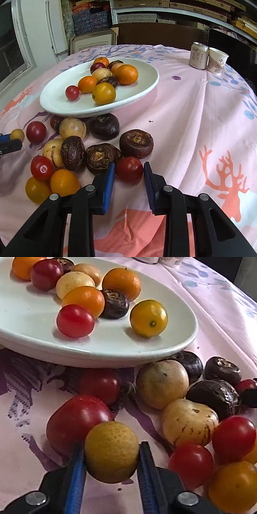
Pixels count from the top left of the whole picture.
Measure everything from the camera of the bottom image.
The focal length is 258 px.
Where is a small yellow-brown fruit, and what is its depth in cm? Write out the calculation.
Position in the image: (111, 451)
Endpoints: (111, 420), (111, 484)
Apparent size = 484 - 420 = 64 px
True size: about 2.9 cm
Distance from the camera = focal length * true size / apparent size = 258 * 2.9 / 64 = 11.7 cm
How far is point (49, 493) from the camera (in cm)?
8.4
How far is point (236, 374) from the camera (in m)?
0.24
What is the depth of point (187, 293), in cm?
42.7
